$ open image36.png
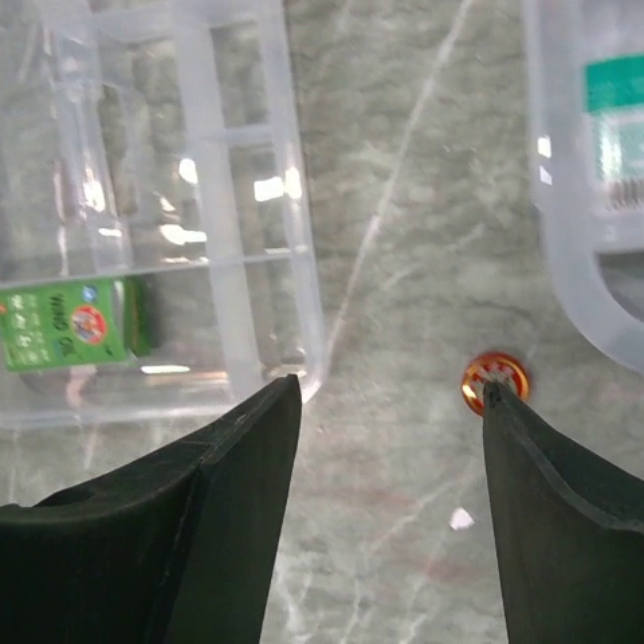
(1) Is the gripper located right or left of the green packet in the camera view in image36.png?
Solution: right
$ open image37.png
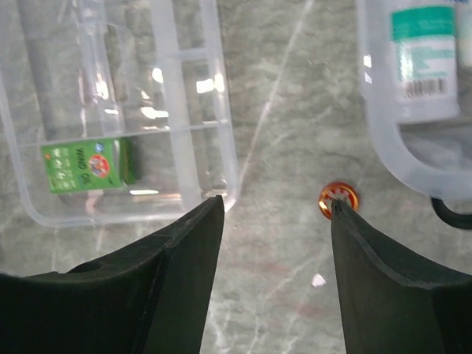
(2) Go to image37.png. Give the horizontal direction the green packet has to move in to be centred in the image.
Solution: right
